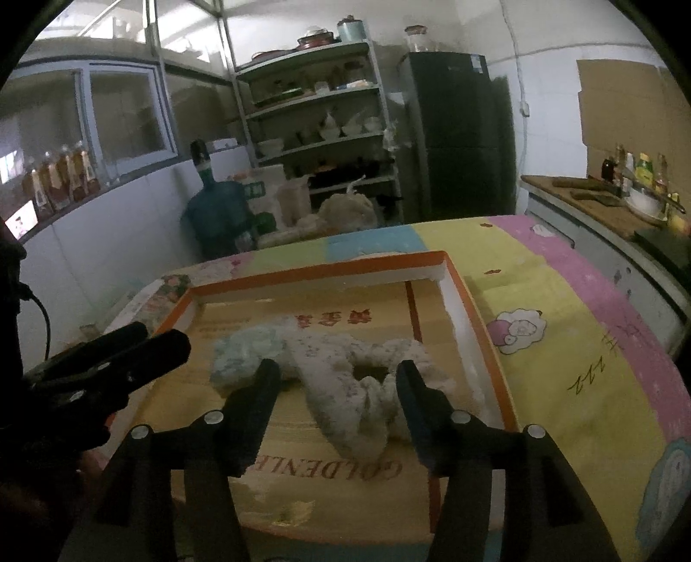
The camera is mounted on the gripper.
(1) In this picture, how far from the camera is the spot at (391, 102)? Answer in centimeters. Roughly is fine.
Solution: 162 cm
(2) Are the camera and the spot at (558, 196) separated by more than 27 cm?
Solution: yep
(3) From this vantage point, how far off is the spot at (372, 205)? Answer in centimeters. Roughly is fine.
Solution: 106 cm
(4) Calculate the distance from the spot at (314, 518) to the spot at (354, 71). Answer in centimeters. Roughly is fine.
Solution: 229 cm
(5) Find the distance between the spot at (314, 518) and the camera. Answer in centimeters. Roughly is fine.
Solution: 10 cm
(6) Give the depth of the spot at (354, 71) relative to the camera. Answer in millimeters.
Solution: 1490 mm
